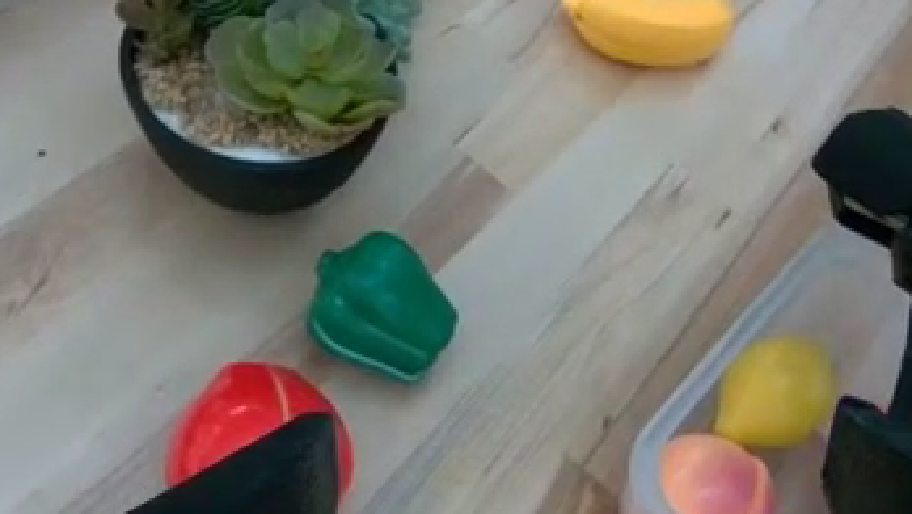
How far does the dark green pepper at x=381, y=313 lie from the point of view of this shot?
0.31 metres
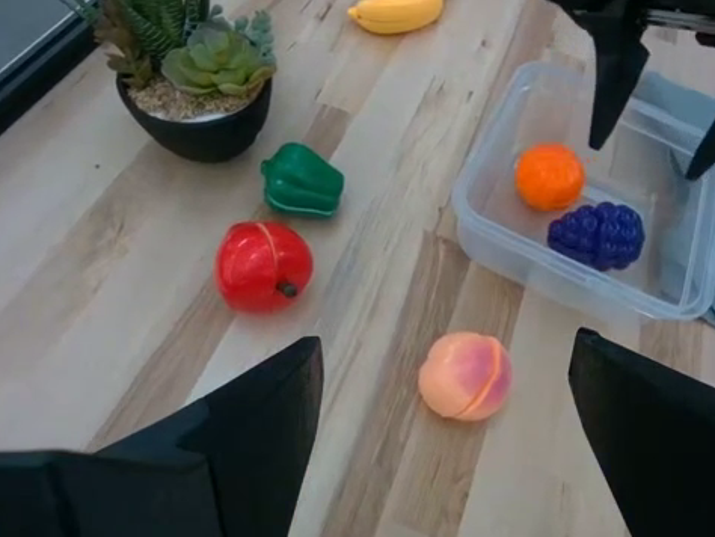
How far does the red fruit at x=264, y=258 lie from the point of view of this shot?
0.28 metres
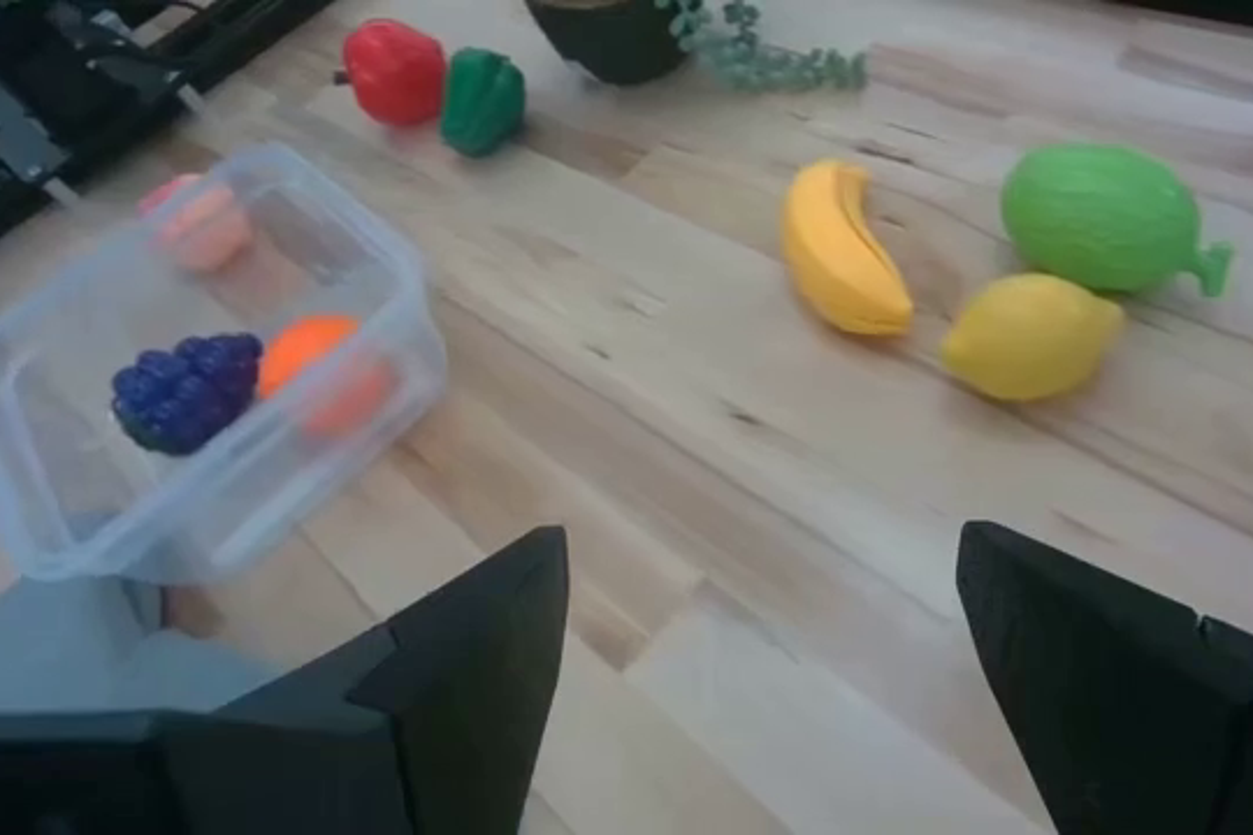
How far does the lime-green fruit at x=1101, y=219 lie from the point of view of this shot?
0.26 metres
